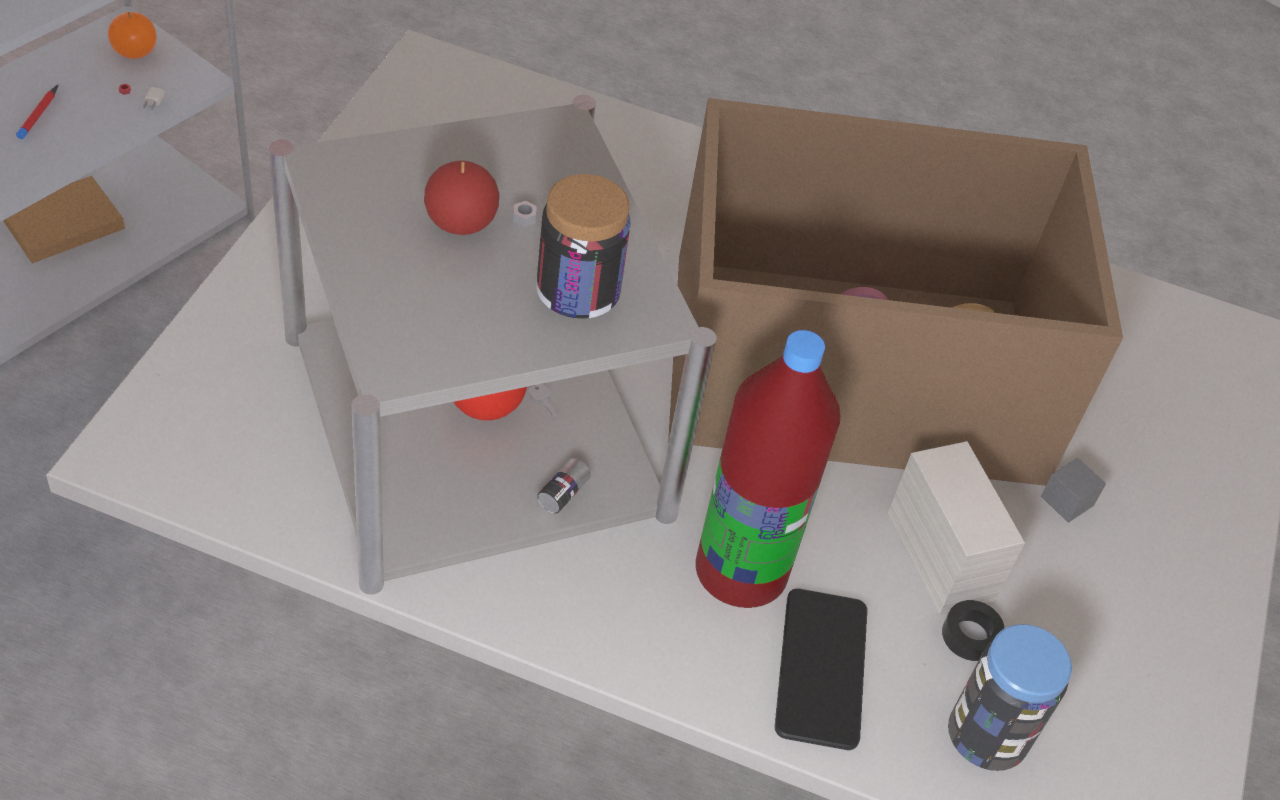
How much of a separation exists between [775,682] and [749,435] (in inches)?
10.00

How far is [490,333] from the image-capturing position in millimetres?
1293

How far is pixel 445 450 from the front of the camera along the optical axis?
59.27 inches

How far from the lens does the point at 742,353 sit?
1.460m

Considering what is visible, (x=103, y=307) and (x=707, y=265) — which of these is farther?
(x=103, y=307)

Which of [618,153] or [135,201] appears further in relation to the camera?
[135,201]

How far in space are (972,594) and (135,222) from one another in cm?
177.2

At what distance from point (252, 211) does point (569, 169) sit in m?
1.477

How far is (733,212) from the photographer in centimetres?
166.3

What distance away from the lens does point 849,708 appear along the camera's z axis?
1.386 meters

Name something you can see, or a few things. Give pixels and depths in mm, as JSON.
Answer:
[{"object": "phone", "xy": [822, 670], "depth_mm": 1408}, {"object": "nut", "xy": [522, 217], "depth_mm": 1369}]

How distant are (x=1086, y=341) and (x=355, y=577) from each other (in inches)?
27.00

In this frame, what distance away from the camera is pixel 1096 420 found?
1.646m

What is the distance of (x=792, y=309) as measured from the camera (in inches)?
55.58

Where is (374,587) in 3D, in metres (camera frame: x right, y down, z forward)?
(-0.235, 0.166, 1.408)

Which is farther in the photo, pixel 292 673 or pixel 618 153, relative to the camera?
pixel 292 673

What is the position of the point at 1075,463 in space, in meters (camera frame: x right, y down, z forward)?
(0.425, 0.062, 1.555)

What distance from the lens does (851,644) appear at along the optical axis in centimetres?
142.8
